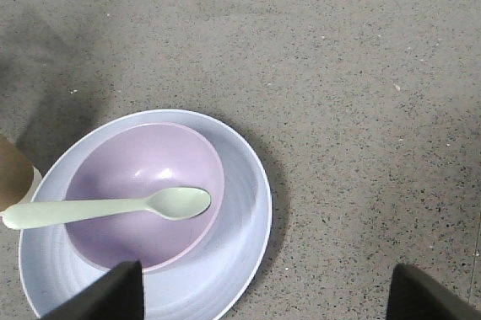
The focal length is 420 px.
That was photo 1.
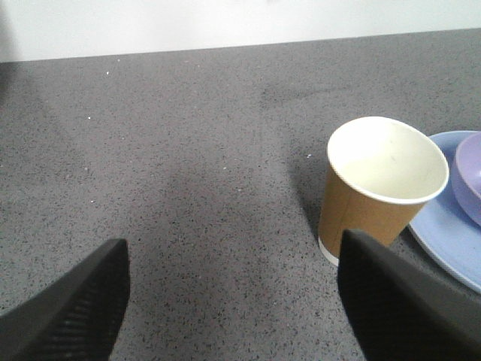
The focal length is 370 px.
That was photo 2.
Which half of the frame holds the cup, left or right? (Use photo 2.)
right
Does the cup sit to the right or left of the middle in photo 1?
left
